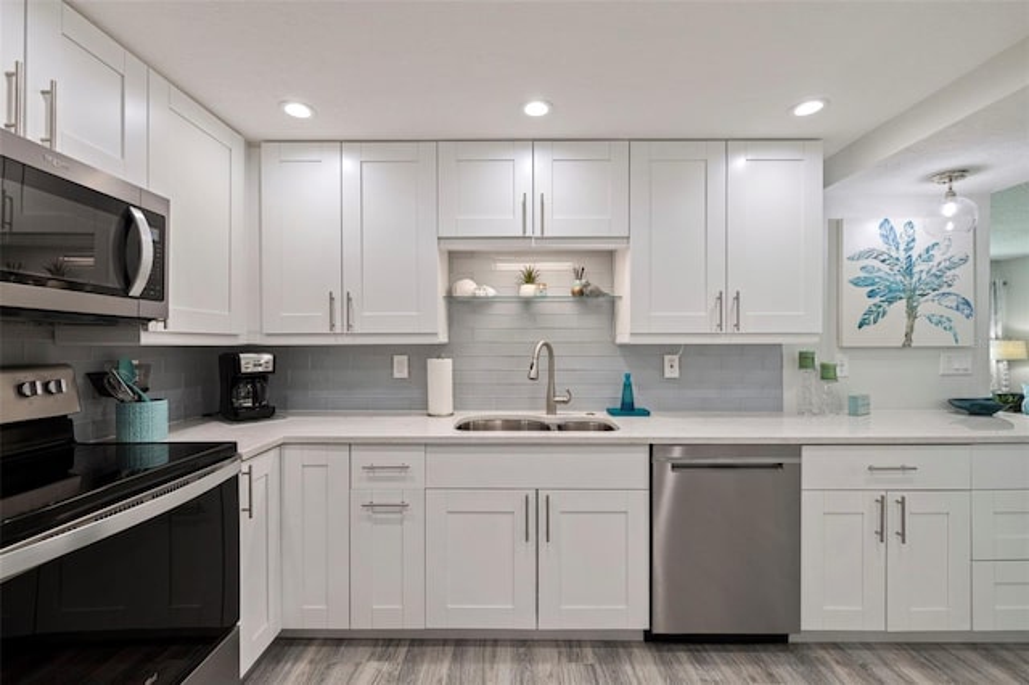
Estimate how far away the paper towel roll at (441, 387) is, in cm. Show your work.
Opposite edges: (440, 357), (440, 416)
Real size ~ 30.8 cm
Size in the image = 416 - 357 = 59 px
Focal length ~ 510 px
Depth = focal length * real size / size in the image = 510 * 30.8 / 59 = 266.2 cm
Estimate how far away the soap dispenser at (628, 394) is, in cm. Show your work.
Opposite edges: (624, 373), (630, 412)
Real size ~ 21.3 cm
Size in the image = sqrt((630 - 624)**2 + (412 - 373)**2) = 39 px
Depth = focal length * real size / size in the image = 510 * 21.3 / 39 = 278.5 cm
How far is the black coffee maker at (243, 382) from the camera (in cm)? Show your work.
Opposite edges: (246, 351), (246, 420)
Real size ~ 33.0 cm
Size in the image = 420 - 351 = 69 px
Depth = focal length * real size / size in the image = 510 * 33.0 / 69 = 243.9 cm
